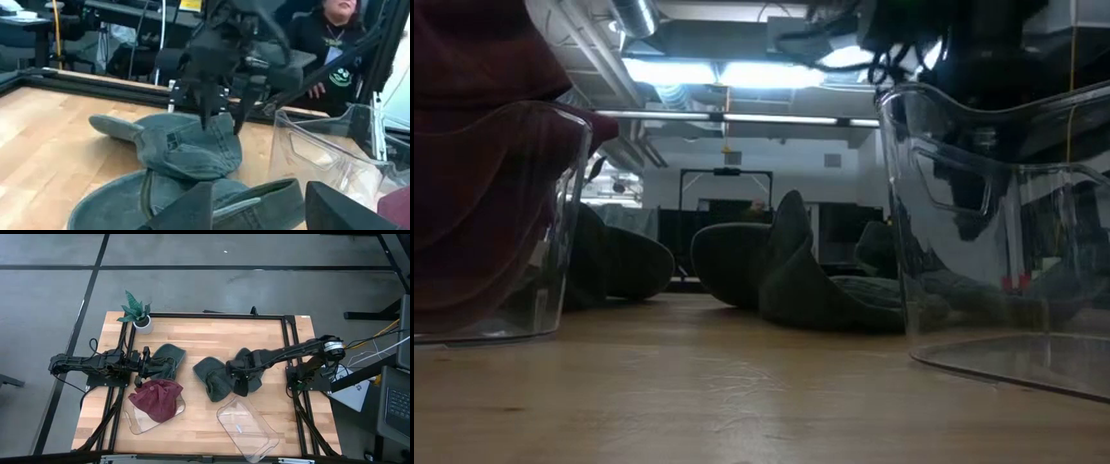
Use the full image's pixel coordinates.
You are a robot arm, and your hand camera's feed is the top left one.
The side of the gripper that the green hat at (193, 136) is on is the left.
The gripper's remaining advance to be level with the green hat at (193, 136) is 35.0cm.
